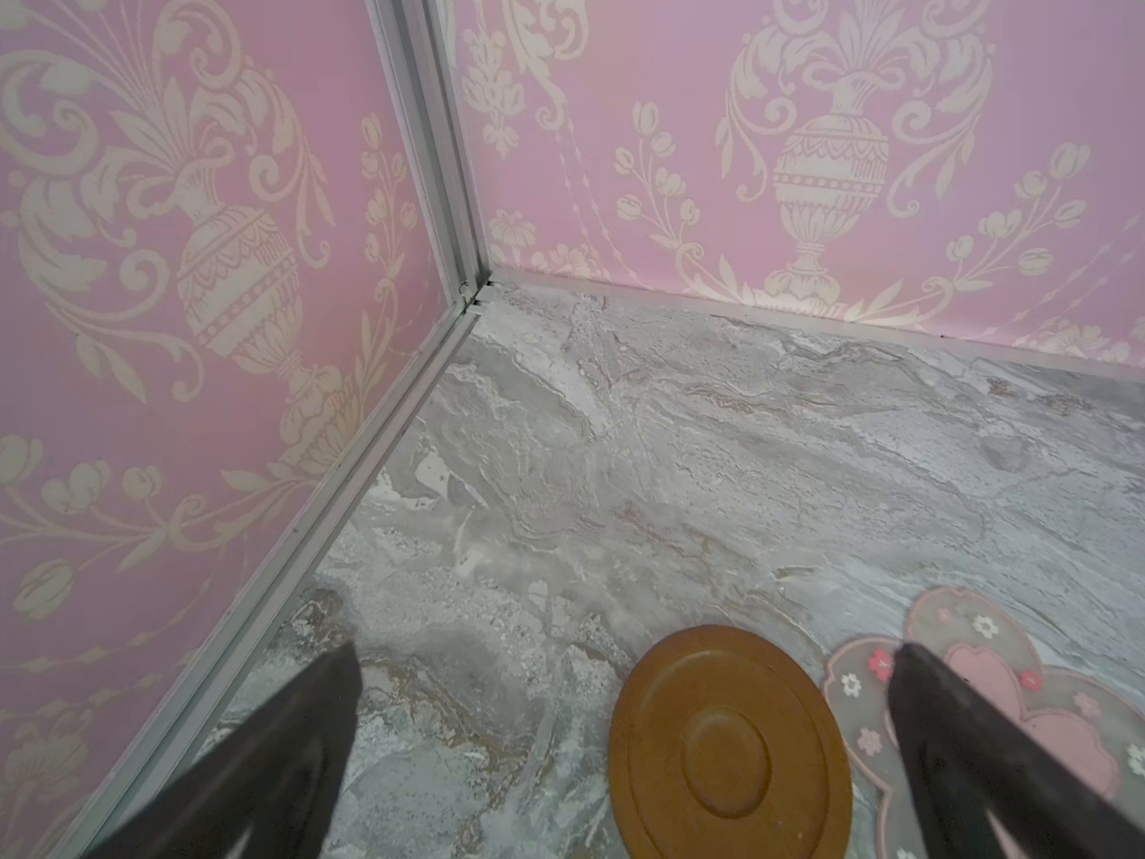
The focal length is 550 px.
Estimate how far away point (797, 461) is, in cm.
37.1
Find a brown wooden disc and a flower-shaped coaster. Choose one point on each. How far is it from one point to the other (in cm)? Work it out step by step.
Brown wooden disc: pixel (729, 772), depth ≈ 24.8 cm
Flower-shaped coaster: pixel (1076, 718), depth ≈ 26.5 cm
Gap across the image ≈ 17.2 cm
Depth gap = 26.5 − 24.8 = 1.7 cm
Distance = √(gap across the image² + depth gap²) = √(17.2² + 1.7²) = 17.3 cm
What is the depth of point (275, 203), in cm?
34.0
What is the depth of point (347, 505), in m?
0.351
